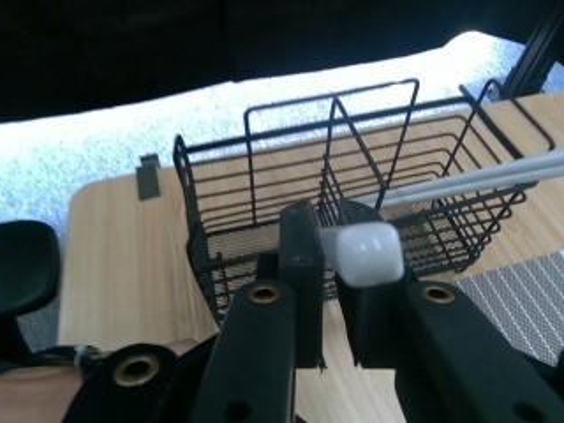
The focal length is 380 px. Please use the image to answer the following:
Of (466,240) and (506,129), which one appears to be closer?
(466,240)

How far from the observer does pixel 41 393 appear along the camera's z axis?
0.19 meters

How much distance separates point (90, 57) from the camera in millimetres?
992

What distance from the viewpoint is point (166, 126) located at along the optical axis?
4.491 ft

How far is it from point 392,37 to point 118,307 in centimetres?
119.4

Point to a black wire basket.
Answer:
(221, 256)

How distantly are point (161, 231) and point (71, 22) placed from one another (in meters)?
0.82

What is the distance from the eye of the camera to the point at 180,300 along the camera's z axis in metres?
0.31

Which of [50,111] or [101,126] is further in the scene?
[101,126]

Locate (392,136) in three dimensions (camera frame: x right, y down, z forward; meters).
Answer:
(0.123, -0.083, 0.422)

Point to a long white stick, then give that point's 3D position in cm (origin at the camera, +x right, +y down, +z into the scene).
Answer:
(538, 163), at (13.7, -2.6, 19.9)

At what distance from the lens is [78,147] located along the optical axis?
1325 millimetres

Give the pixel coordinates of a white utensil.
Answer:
(369, 252)

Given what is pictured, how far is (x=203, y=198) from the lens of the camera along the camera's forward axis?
0.37 meters

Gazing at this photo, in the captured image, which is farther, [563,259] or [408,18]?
[408,18]

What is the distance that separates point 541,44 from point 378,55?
508mm

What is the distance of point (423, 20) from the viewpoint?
1.18 m

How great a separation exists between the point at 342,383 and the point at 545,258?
0.689 ft

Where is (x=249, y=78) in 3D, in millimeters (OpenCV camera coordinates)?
(-100, -410, 1183)

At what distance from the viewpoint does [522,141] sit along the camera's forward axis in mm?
411
